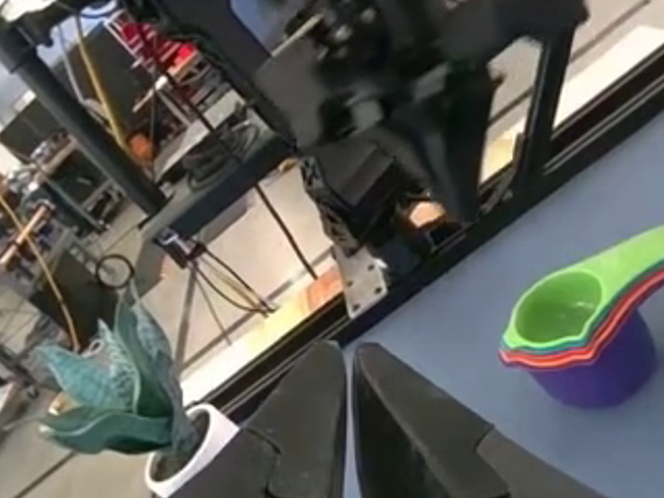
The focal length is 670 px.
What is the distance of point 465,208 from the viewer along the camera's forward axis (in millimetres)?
382

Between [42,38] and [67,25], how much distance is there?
0.063 metres

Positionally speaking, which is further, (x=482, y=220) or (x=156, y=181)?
(x=156, y=181)

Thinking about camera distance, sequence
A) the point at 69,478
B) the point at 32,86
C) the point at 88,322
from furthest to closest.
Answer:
the point at 88,322 → the point at 69,478 → the point at 32,86

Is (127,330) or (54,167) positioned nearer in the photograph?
(127,330)

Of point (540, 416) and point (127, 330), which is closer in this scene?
point (540, 416)

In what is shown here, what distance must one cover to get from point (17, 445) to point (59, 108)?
3.655 m

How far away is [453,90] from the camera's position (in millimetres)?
348

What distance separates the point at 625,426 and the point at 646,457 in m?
0.027

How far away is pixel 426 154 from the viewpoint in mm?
367

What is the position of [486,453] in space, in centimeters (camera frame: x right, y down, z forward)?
(1.6, 2.1, 6.9)

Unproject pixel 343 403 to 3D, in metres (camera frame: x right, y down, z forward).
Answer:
(0.001, 0.019, 0.081)

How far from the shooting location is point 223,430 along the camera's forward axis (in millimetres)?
640

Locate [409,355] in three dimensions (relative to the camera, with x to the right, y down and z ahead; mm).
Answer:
(71, 99, 630)

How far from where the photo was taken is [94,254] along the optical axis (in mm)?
4694

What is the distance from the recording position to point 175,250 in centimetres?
118.1

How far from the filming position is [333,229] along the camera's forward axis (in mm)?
704

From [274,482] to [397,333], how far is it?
24.31 inches

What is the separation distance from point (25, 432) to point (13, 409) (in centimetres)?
37.8

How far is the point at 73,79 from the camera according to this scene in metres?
1.068

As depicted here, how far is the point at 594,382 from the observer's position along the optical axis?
1.430 ft

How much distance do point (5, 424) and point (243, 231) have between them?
2159 mm

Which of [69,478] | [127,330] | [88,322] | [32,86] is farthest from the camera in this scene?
[88,322]
